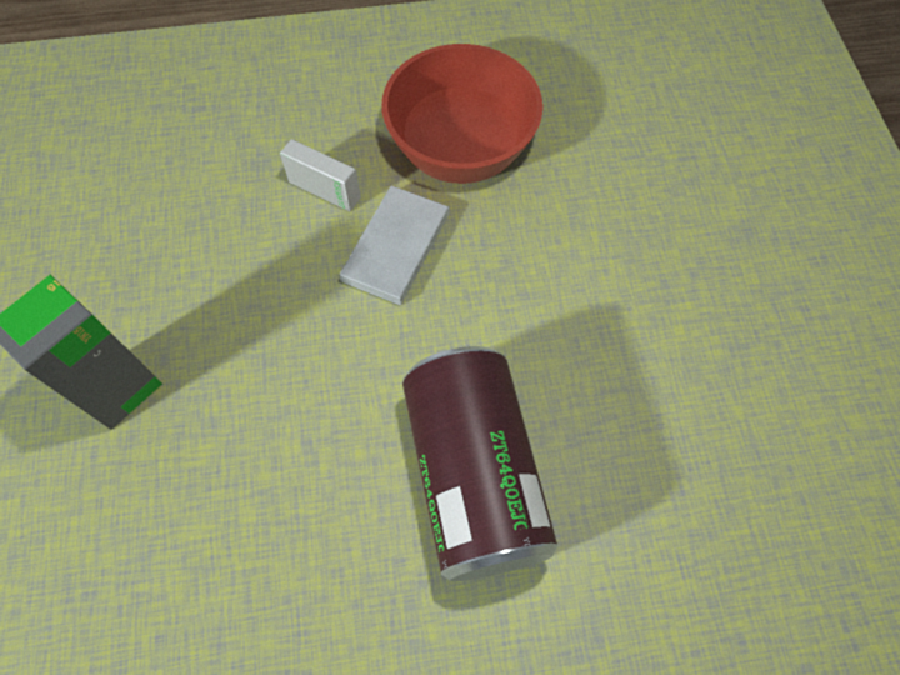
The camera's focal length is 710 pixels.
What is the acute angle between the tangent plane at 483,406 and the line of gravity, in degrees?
76°
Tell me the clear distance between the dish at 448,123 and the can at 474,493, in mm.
145 millimeters
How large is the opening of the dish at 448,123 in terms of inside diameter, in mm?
110 millimeters
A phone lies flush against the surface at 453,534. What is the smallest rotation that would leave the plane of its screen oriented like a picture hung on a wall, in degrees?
45°
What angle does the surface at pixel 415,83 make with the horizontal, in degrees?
69°
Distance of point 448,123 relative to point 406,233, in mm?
109 millimeters
